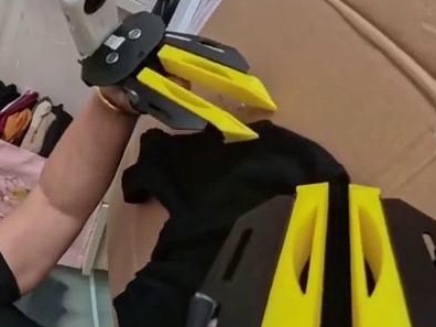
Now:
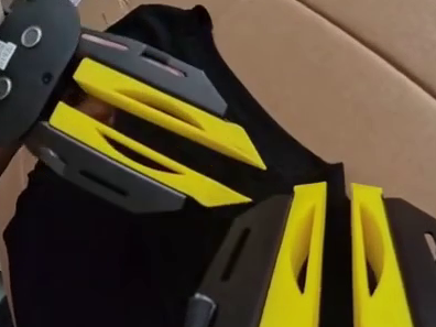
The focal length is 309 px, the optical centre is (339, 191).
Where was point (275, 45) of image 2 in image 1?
out of view
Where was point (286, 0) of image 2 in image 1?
out of view
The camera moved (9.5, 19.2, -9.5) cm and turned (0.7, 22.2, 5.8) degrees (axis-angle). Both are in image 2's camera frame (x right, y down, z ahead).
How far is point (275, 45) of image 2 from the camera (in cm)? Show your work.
Same point in image 1: out of view, so can't triangulate
Depth ≈ 27.7 cm
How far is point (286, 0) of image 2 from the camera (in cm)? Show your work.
Same point in image 1: out of view, so can't triangulate
Depth ≈ 28.4 cm
